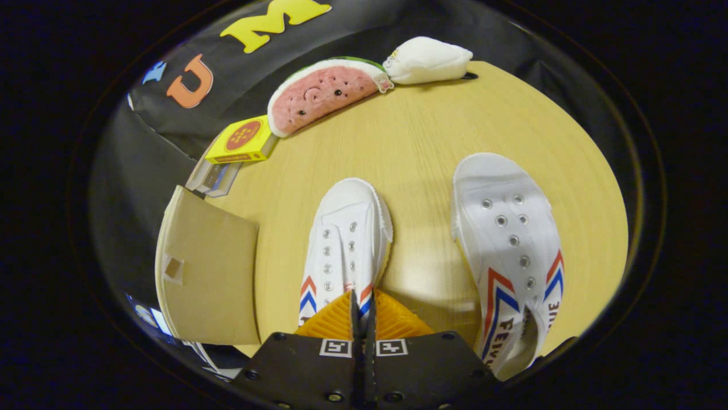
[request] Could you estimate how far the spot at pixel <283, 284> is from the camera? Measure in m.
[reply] about 0.215 m
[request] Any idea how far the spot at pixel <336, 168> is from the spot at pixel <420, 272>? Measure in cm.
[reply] about 20.0 cm
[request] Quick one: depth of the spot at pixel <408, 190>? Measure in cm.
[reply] about 20.2 cm
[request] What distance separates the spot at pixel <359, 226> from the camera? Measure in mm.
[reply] about 160 mm
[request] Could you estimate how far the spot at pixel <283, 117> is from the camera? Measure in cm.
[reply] about 34.4 cm
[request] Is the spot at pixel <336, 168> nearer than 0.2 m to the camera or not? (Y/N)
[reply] N
